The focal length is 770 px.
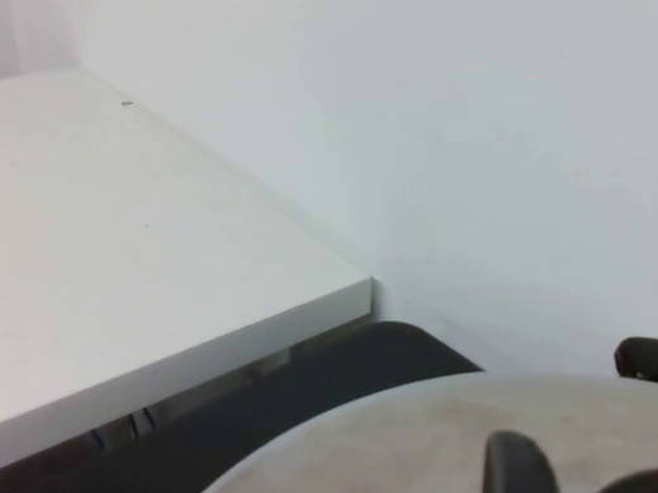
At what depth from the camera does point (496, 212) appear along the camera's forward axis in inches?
18.21

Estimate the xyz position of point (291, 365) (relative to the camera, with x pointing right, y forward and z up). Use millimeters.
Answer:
(-24, 494, -77)

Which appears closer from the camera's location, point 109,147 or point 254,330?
point 254,330

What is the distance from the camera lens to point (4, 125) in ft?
2.657

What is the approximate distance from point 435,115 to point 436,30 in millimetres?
51

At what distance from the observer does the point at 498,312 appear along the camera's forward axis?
1.603 ft

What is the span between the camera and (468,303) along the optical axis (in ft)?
1.676

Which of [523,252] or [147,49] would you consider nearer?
[523,252]

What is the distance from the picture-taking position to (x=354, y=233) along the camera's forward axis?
1.951 ft

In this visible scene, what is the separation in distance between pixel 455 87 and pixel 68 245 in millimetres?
338

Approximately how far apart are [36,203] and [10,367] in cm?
22.2

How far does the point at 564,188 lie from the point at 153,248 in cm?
33.5

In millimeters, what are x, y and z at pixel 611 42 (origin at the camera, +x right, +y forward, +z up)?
(132, 365, 95)

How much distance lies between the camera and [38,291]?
1.849ft

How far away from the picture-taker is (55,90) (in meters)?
0.896

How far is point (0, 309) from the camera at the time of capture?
54.4 cm

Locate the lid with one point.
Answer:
(383, 482)

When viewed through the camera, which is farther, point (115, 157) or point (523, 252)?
point (115, 157)
